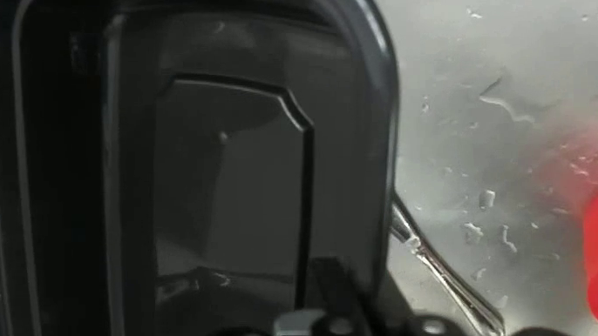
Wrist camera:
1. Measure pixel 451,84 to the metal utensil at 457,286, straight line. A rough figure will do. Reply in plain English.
My estimate is 162 mm.
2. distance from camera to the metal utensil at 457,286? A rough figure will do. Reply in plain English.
Approximately 503 mm.
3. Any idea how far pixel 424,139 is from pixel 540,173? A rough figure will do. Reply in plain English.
About 82 mm.
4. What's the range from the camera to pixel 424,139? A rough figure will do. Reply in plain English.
Approximately 459 mm.
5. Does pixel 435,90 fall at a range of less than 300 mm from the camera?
No
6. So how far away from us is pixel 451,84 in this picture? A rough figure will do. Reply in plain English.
Estimated at 438 mm.
